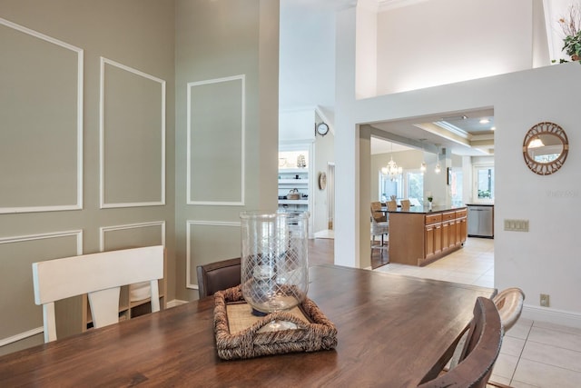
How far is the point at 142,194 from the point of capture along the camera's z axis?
9.41 ft

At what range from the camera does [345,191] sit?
4.71 m

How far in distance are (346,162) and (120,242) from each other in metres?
3.07

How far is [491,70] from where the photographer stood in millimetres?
4012

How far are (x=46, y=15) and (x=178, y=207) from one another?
171 cm

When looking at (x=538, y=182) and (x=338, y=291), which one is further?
(x=538, y=182)

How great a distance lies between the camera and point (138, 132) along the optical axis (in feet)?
9.27

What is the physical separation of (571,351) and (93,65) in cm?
431

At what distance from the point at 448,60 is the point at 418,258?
3182mm

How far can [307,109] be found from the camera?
29.9 ft

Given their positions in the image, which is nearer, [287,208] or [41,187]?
[41,187]

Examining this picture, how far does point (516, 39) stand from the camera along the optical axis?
386cm

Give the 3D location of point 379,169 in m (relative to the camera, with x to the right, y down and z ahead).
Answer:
(3.53, -0.97, 13.23)

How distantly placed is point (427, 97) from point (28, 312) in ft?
14.2

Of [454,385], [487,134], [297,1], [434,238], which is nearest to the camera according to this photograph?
[454,385]

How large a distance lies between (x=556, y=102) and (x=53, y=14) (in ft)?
14.0

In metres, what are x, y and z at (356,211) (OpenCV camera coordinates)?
(0.92, 0.24, 4.67)

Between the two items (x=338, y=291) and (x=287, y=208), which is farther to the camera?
(x=287, y=208)

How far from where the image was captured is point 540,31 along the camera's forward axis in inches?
164

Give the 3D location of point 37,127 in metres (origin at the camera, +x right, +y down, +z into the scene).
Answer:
(-1.60, -0.42, 2.12)

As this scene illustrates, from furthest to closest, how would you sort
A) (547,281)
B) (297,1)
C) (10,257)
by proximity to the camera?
1. (297,1)
2. (547,281)
3. (10,257)

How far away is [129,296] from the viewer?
75.2 inches

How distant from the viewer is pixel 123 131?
270 centimetres
